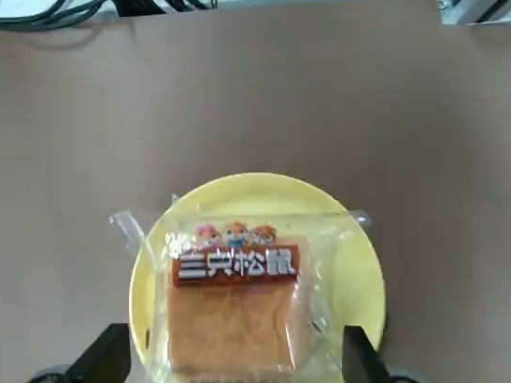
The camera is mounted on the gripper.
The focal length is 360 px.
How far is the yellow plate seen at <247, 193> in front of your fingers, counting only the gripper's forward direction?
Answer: 13.3 centimeters.
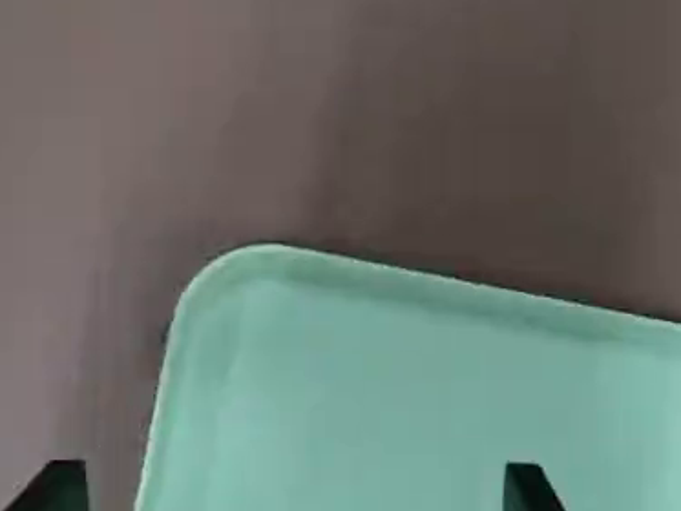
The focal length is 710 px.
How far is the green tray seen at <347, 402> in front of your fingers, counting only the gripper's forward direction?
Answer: 9.3 centimeters.
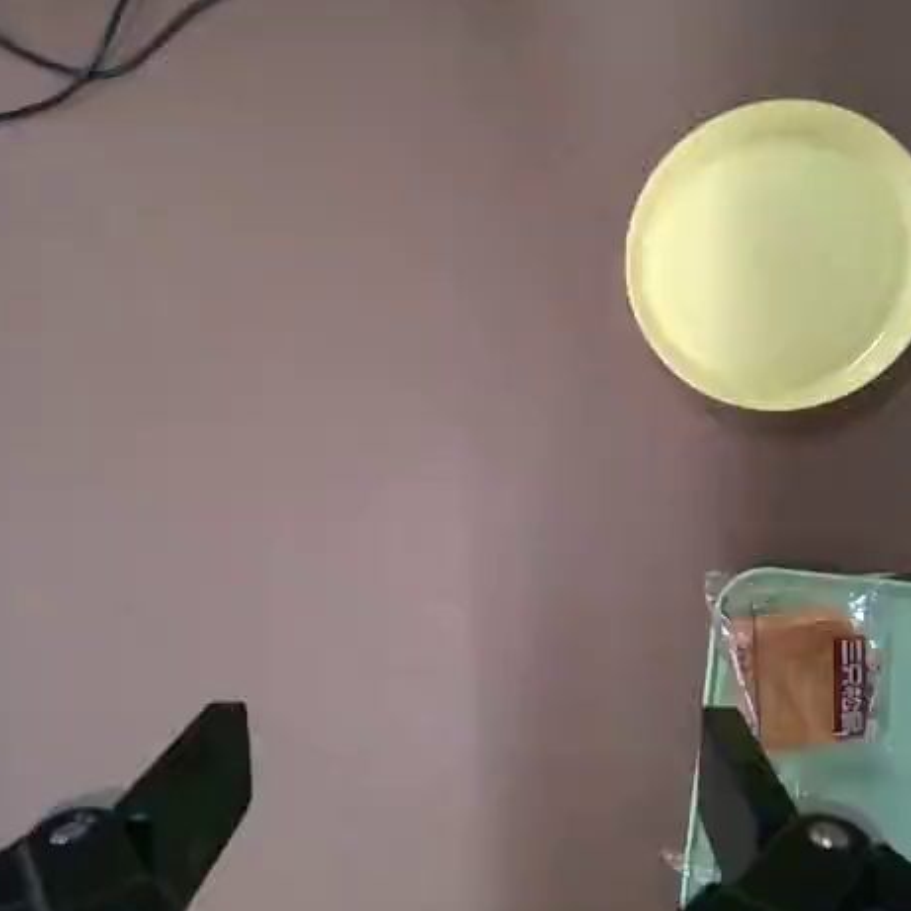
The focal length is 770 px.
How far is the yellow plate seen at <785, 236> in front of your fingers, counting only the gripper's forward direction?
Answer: 34.6 centimeters.
